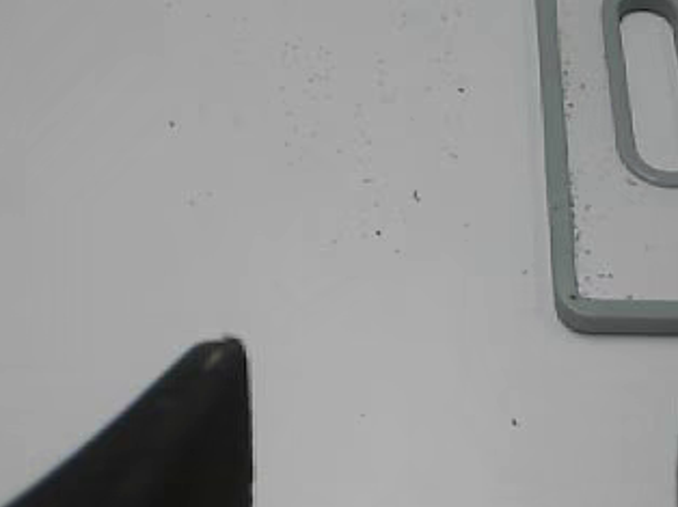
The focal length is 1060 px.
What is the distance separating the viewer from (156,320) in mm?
390

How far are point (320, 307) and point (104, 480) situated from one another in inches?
11.46

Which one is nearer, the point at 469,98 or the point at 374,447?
the point at 374,447

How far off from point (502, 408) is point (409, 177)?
0.333 feet

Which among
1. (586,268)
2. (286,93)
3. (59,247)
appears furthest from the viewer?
(286,93)

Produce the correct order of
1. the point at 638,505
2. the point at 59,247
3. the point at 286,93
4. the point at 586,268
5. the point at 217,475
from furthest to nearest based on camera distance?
the point at 286,93 > the point at 59,247 > the point at 586,268 > the point at 638,505 > the point at 217,475

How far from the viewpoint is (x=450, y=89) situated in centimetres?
43.6

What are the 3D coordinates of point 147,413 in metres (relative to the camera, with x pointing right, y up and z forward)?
(-0.018, -0.015, 0.107)

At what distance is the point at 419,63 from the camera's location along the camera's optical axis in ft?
1.461

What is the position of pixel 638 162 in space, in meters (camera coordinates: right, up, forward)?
(0.116, 0.035, 0.401)

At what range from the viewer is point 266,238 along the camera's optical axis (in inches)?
15.94

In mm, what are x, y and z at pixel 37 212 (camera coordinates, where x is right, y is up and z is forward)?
(-114, 17, 421)

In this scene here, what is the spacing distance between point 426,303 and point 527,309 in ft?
0.120

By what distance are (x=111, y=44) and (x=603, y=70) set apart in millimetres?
212

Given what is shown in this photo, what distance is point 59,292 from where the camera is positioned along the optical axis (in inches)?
15.75

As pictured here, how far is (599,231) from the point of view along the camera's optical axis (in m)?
0.386

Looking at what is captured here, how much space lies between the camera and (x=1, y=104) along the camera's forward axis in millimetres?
452

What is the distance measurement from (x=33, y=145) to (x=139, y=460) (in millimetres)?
358

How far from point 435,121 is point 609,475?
0.158 metres

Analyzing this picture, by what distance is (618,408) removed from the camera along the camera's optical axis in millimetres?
356

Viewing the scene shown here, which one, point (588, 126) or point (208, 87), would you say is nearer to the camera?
point (588, 126)

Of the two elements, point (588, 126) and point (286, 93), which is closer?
point (588, 126)

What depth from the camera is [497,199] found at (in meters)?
0.405
